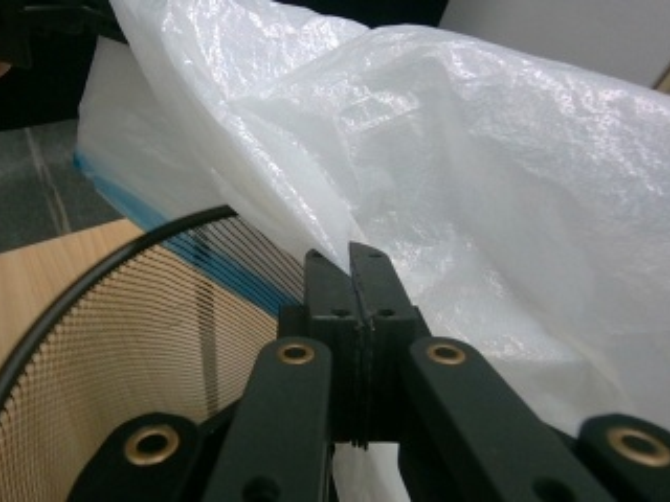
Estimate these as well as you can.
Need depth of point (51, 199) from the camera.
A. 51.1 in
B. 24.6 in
A

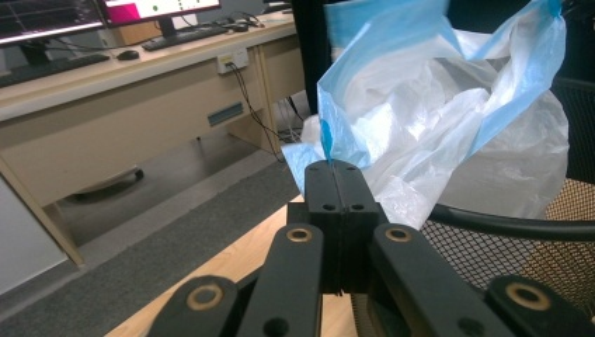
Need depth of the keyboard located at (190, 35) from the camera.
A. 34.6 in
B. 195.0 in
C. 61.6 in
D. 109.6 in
C

